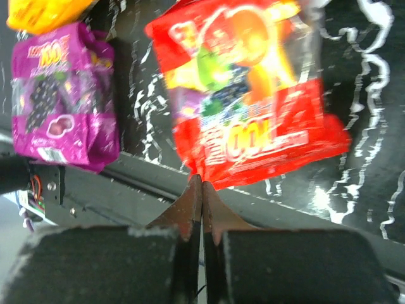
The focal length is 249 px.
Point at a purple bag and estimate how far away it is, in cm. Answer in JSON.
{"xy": [63, 95], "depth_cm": 29.2}
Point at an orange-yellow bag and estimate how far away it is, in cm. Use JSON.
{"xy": [40, 13], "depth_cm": 28.5}
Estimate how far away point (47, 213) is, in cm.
43.3
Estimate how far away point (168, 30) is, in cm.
19.6
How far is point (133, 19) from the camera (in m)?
0.290
